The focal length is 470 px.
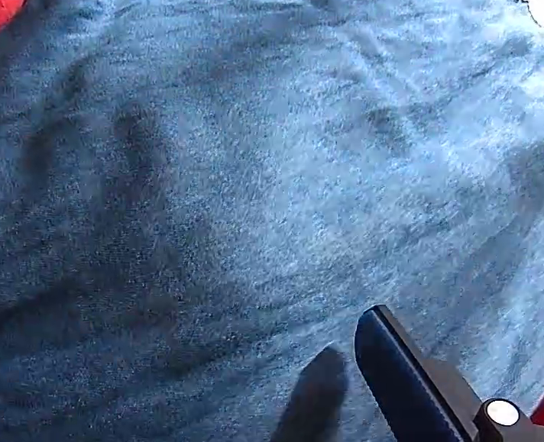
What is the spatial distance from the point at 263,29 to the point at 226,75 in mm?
29

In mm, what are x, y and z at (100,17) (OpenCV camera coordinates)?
(-60, -74, 152)

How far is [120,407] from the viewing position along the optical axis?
103 millimetres

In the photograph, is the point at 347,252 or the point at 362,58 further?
the point at 362,58

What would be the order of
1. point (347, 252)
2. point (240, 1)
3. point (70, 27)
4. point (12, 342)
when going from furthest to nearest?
1. point (240, 1)
2. point (70, 27)
3. point (347, 252)
4. point (12, 342)

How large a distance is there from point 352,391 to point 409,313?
2.6 centimetres

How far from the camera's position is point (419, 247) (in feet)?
0.431

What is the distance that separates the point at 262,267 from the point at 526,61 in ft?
0.572

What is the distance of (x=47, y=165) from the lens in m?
0.124

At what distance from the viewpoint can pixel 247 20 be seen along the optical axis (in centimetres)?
16.5

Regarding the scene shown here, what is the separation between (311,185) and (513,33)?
15.8 cm

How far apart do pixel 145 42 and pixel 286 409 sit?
12.4 cm

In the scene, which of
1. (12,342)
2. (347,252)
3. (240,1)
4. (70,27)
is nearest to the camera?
(12,342)

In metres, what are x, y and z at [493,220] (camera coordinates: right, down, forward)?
(0.074, 0.001, 0.144)

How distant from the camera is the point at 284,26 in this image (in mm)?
163

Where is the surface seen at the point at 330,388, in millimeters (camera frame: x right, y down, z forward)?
(16, 41, 111)

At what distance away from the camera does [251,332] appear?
0.111m

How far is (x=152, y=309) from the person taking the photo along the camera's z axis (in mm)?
114

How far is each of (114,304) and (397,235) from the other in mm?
79

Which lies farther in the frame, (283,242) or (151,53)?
(151,53)

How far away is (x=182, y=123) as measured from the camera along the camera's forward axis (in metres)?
0.138

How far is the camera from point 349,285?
12.1 centimetres
